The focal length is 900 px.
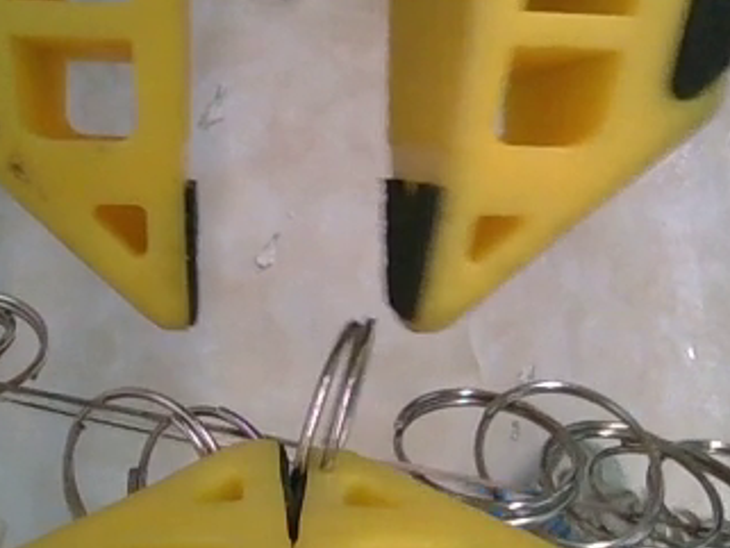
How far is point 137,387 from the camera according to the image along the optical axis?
0.257 meters

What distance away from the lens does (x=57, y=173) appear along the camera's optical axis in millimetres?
80

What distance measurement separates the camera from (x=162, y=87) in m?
0.078

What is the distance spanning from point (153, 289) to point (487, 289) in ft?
0.112

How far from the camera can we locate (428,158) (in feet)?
0.305

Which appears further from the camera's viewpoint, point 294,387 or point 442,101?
point 294,387

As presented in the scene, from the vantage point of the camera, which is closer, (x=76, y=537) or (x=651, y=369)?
(x=76, y=537)

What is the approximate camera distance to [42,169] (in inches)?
3.13

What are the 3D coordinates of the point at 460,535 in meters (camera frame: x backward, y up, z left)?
(-0.077, -0.021, -0.008)

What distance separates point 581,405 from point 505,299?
1.36 inches

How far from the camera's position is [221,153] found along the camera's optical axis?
277 mm

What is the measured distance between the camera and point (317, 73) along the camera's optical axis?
0.284 m

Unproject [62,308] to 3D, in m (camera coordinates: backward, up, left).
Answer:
(-0.265, -0.010, 0.091)

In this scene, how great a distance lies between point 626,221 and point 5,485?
192 mm

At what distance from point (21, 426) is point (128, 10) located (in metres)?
0.209

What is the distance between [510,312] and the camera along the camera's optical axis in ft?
0.849
